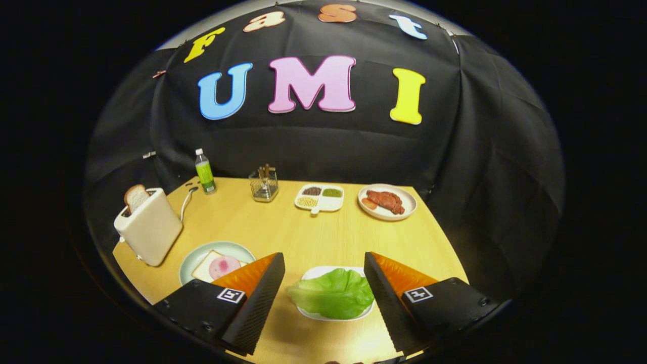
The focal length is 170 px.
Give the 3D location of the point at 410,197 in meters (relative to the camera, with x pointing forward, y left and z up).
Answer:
(0.534, -0.289, -0.037)

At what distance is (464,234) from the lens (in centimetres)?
59.7

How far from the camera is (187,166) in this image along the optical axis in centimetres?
73.2

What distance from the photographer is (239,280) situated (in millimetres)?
83

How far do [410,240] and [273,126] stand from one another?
0.691 metres

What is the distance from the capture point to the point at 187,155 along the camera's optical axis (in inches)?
27.32

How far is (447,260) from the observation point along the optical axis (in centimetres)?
29.7

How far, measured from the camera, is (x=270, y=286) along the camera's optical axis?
9.2cm

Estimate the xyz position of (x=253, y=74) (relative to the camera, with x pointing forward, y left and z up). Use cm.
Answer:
(49.4, 32.1, 56.8)

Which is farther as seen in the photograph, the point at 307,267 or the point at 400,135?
the point at 400,135

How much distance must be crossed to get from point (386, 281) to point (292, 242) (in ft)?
1.096

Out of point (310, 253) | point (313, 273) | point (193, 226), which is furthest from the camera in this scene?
point (193, 226)

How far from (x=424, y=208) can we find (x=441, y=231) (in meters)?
0.136

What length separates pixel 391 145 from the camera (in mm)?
665

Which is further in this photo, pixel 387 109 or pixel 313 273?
pixel 387 109

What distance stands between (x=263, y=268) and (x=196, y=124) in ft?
3.079

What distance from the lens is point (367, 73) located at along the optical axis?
499 mm
